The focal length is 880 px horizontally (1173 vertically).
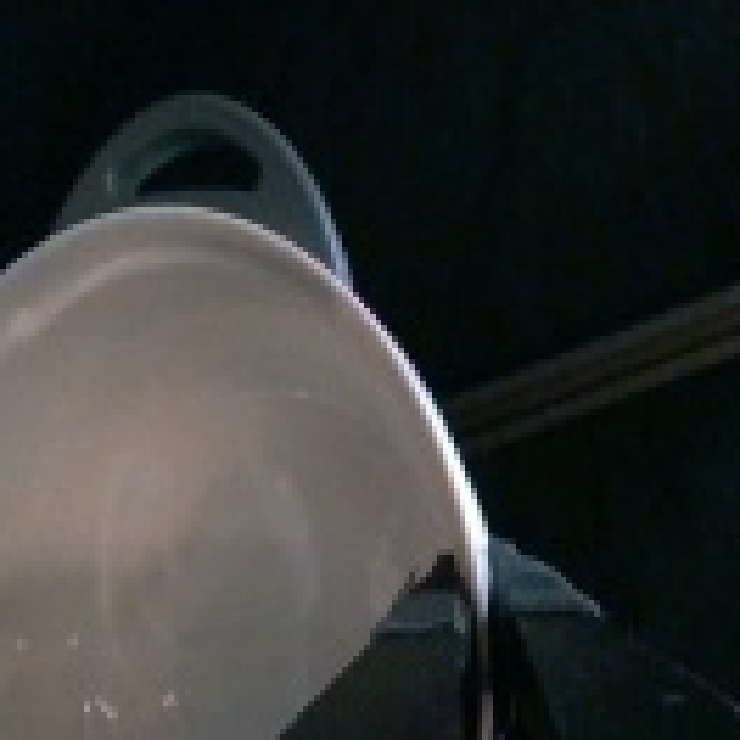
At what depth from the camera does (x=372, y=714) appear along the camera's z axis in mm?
90

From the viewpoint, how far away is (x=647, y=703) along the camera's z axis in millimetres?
89

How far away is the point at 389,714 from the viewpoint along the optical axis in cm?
9.0

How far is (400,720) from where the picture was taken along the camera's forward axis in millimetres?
89
